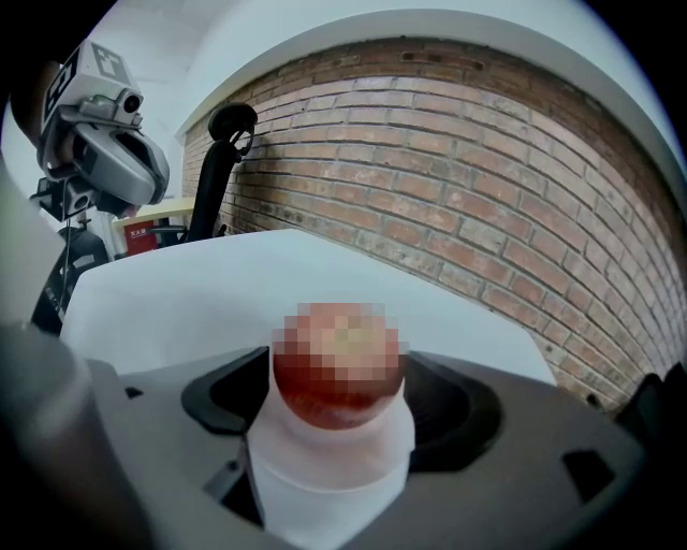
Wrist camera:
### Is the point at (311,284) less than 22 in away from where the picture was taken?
yes

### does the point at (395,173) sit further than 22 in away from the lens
no

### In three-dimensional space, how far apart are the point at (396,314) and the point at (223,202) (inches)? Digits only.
43.4

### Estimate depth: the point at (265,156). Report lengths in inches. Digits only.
21.4

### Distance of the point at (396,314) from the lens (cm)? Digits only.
24.4

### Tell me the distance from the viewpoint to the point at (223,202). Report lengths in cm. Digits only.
81.6

